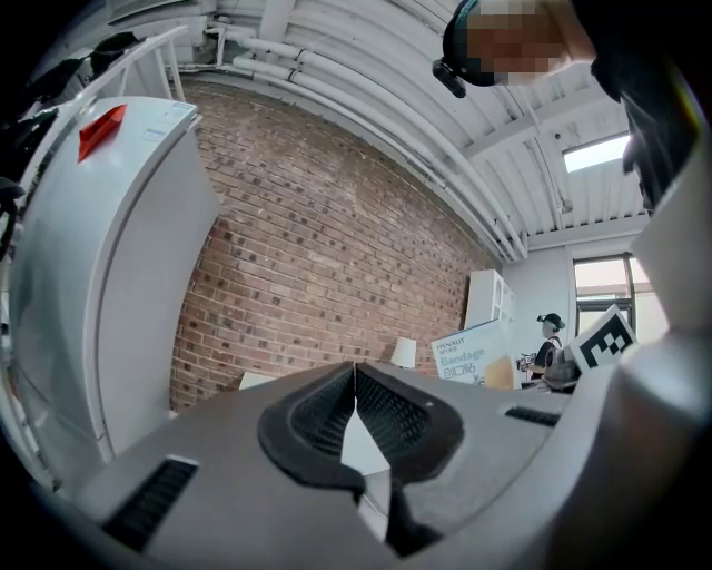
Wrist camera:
Input: How far away from the viewer does the box at pixel (473, 355) sit? In feet, please. Format: JSON
Output: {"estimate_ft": 0.5}
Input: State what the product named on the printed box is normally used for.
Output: A bandage is normally used to cover and protect a wound.
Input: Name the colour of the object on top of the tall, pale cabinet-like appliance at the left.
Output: Red.
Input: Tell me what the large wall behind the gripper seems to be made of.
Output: Brick.
Input: In this picture, how far from the camera is the point at (472, 263)? In feet, please. Format: JSON
Output: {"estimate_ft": 6.0}
Input: From this vantage point, how far off is the point at (478, 300)? In feet, please. Format: JSON
Output: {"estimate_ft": 4.9}
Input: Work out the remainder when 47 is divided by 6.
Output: The remainder is 5.
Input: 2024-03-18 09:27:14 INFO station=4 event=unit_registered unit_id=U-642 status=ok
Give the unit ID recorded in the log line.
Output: The unit ID recorded is U-642.
